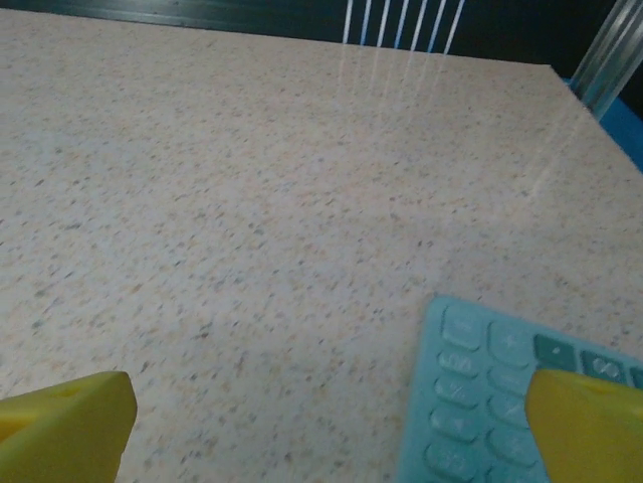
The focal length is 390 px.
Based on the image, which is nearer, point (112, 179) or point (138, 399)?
point (138, 399)

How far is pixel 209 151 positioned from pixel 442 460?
0.747 ft

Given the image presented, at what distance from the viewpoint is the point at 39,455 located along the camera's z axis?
6.6 centimetres

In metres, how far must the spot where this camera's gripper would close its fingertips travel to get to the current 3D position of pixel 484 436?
0.08

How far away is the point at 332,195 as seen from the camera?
0.25m

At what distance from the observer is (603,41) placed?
405 millimetres

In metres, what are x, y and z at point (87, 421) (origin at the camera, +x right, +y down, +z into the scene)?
(-0.048, 0.036, 0.079)

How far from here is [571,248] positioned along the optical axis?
0.24 metres

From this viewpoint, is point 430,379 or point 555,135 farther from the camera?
point 555,135

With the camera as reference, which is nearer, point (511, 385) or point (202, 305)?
point (511, 385)

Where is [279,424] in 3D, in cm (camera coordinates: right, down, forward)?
(-1.7, 7.2, 15.8)

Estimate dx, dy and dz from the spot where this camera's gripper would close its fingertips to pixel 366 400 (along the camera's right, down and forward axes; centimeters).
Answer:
(1.7, 3.2, 7.5)

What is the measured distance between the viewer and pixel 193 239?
21.7 centimetres

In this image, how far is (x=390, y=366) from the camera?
17.9 cm

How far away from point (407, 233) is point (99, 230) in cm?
17.5

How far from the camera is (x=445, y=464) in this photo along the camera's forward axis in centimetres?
13.4

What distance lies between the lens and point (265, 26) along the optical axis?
0.40m

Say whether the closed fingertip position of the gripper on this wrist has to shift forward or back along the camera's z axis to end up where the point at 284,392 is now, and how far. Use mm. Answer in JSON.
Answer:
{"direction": "forward", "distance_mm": 74}

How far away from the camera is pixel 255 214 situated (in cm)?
23.5

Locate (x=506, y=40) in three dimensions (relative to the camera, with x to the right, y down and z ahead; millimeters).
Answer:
(197, -219, 416)

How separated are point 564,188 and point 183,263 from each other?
266 mm

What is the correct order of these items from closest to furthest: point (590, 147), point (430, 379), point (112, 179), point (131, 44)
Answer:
point (430, 379), point (112, 179), point (590, 147), point (131, 44)

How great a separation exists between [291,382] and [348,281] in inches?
2.45

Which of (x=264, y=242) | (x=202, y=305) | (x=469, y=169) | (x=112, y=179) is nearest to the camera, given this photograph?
(x=202, y=305)

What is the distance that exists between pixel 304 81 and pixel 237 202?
6.62 inches

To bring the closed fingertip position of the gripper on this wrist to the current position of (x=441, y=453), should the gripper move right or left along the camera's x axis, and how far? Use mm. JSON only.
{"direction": "right", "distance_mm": 40}

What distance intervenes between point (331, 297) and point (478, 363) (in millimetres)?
75
